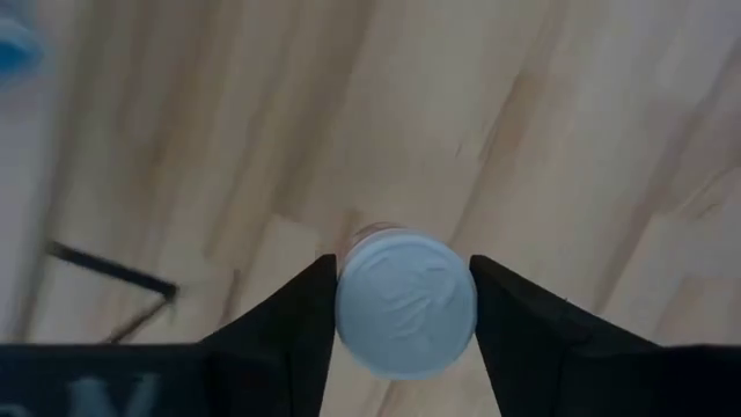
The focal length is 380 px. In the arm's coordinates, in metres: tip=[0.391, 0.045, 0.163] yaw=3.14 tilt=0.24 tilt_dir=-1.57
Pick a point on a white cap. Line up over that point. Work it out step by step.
White cap: at (405, 312)
Spot straight below the gripper: (407, 277)
Gap right in the image: about -0.002 m
Gap up in the image: about -0.004 m
Image right, in the arm's axes = (cos(yaw), sin(yaw)) = (cos(3.14), sin(3.14)) = (-1.000, 0.002)
Image up, in the arm's axes = (-sin(yaw), cos(yaw)) = (-0.002, -1.000)
Move = gap right * image right + gap up * image up = -0.002 * (-1.000, 0.002) + (-0.004) * (-0.002, -1.000) = (0.002, 0.004) m
Target = tip + move = (0.391, 0.045) + (0.002, 0.004) = (0.393, 0.049) m
Length of the move = sqrt(0.002^2 + 0.004^2) = 0.004 m
Lined up before moving (within 0.02 m)? 0.004 < 0.02, so yes
